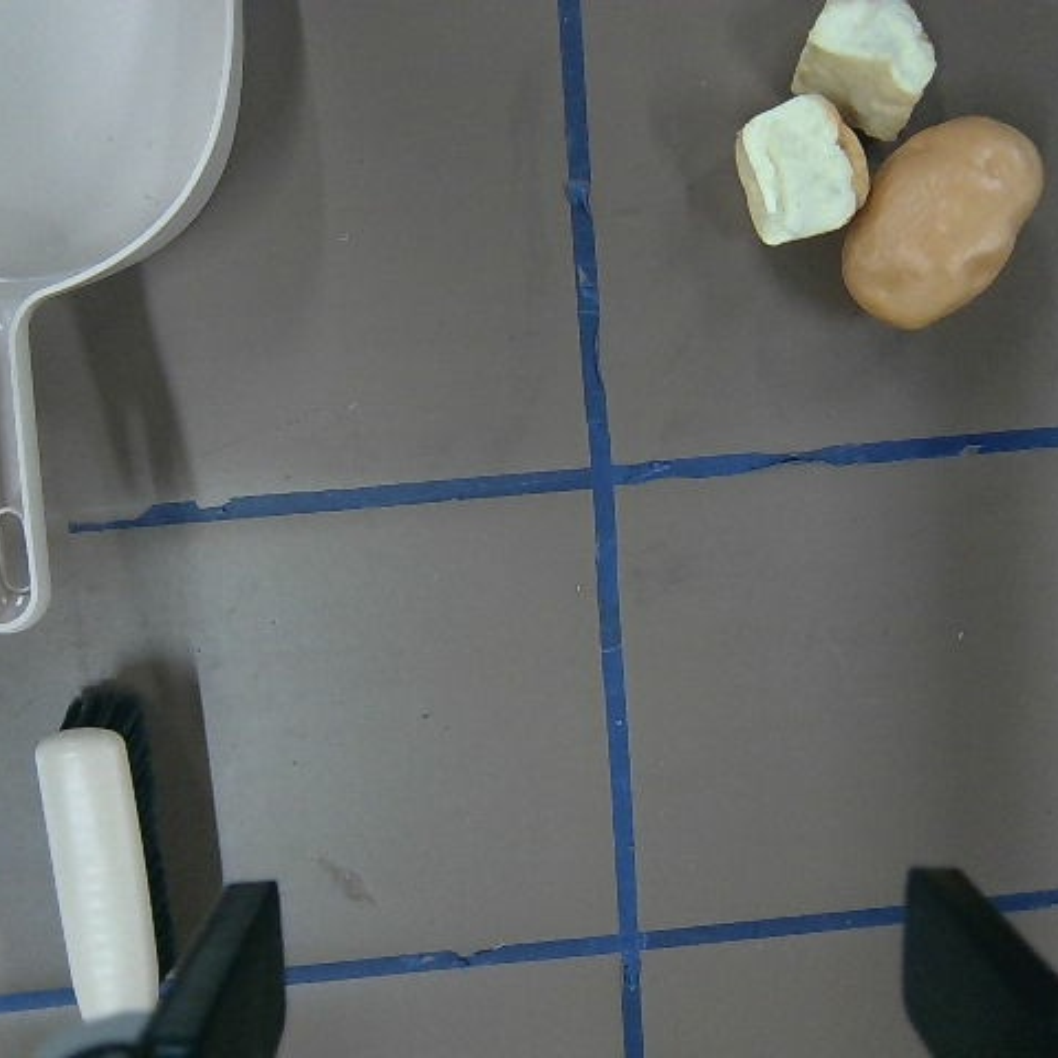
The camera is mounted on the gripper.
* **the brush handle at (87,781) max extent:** 13cm.
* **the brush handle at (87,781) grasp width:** 4cm.
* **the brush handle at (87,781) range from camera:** 44cm.
